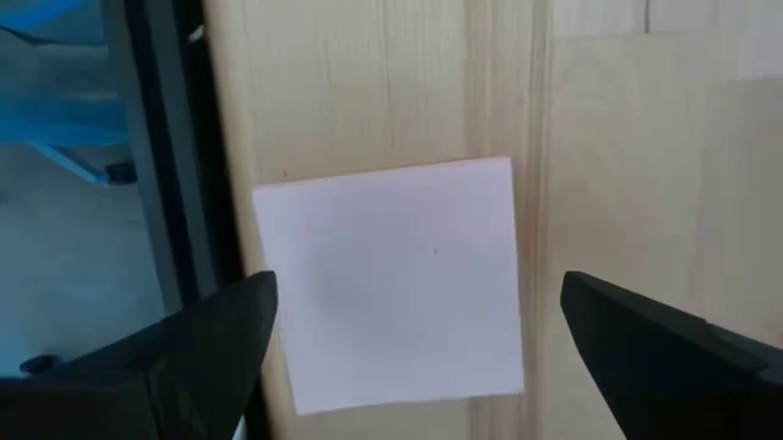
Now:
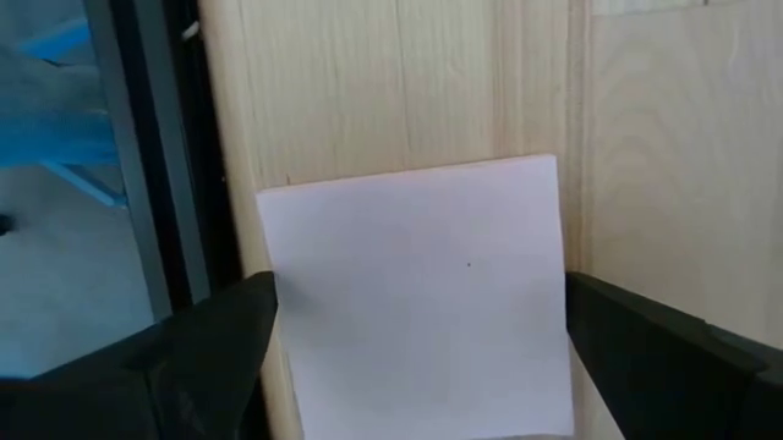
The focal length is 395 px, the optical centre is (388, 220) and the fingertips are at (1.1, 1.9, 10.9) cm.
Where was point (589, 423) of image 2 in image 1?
[539, 384]
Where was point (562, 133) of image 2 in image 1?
[524, 138]
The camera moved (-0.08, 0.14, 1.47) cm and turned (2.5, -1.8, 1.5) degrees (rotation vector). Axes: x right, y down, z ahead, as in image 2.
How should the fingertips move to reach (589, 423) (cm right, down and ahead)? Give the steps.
Match in image 1: (539, 384)
Lens distortion: small
With the camera's turn undone = (539, 384) rotated by (-2.5, 1.8, -1.5) degrees = (561, 403)
Parallax in x = 561 - 589 = -28 px
Pixels from centre = 561 - 388 = 173 px
Depth = (focal length * move right - pixels from centre * move ahead) / parallax = (395 * (-0.08) - 173 * 1.47) / (-28) = (-31.6 - 254.31) / (-28) = -285.91 / (-28) = 10.2 cm
Right of the camera = (x - centre x) * depth / focal length = (589 - 388) * 10.2 / 395 = 5.2 cm
Down from the camera = (y - centre y) * depth / focal length = (423 - 220) * 10.2 / 395 = 5.2 cm
From the fingertips = (right, down, depth) - fingertips = (5.2, 5.2, 10.2) - (1.1, 1.9, 10.9) = (4.1, 3.3, -0.7) cm
If I closed now, would that point be between the fingertips? no
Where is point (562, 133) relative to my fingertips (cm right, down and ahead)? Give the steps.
Match in image 1: (524, 138)
Lens distortion: small
With the camera's turn undone = (524, 138) rotated by (-2.5, 1.8, -1.5) degrees = (535, 151)
Parallax in x = 535 - 562 = -27 px
Pixels from centre = 535 - 388 = 147 px
Depth = (focal length * move right - pixels from centre * move ahead) / parallax = (395 * (-0.08) - 147 * 1.47) / (-27) = (-31.6 - 216.09) / (-27) = -247.69 / (-27) = 9.2 cm
Right of the camera = (x - centre x) * depth / focal length = (562 - 388) * 9.2 / 395 = 4.1 cm
Down from the camera = (y - centre y) * depth / focal length = (133 - 220) * 9.2 / 395 = -2.0 cm
From the fingertips = (right, down, depth) - fingertips = (4.1, -2.0, 9.2) - (1.1, 1.9, 10.9) = (3.0, -3.9, -1.7) cm
If I closed now, would that point be between the fingertips? no
